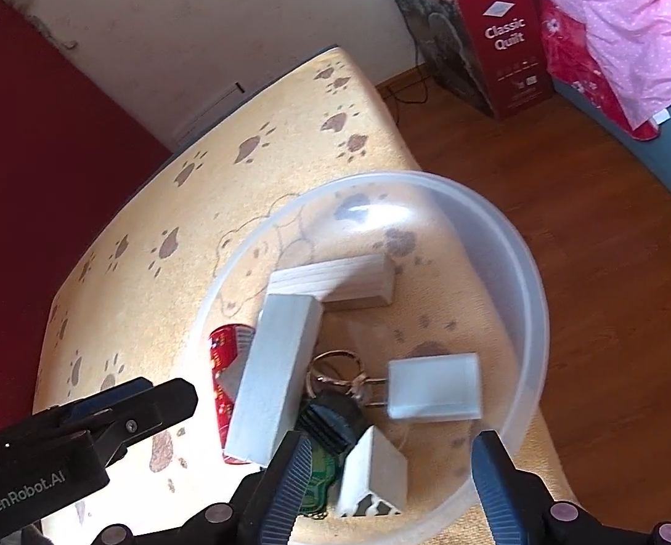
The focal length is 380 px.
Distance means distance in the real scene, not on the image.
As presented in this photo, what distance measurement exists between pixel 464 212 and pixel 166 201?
436 mm

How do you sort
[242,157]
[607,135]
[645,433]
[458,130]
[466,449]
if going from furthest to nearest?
1. [458,130]
2. [607,135]
3. [645,433]
4. [242,157]
5. [466,449]

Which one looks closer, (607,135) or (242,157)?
(242,157)

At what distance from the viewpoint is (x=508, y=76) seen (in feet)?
3.665

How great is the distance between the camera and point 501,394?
0.164m

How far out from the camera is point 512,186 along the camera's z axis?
1.066 m

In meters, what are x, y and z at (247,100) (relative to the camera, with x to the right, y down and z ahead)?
(-0.145, -0.275, 0.548)

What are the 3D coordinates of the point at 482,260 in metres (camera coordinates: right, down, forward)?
(0.083, -0.009, 0.205)

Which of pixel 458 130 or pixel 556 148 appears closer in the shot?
pixel 556 148

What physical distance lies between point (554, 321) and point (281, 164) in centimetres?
75.2

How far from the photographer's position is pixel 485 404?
0.165 meters

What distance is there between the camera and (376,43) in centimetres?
147.2

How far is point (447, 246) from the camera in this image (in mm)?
223

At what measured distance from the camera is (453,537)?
13.9 centimetres

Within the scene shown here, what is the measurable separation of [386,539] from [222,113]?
1.815 meters

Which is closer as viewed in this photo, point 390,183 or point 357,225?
point 390,183

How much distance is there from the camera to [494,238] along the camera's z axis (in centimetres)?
17.8

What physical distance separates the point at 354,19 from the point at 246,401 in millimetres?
1677

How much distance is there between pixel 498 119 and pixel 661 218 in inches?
27.23

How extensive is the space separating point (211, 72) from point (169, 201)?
4.294 feet

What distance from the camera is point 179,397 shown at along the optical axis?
155mm

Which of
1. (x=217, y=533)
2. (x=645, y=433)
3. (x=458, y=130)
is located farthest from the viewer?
(x=458, y=130)

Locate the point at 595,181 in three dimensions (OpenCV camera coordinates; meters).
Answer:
(0.746, -0.307, 0.917)
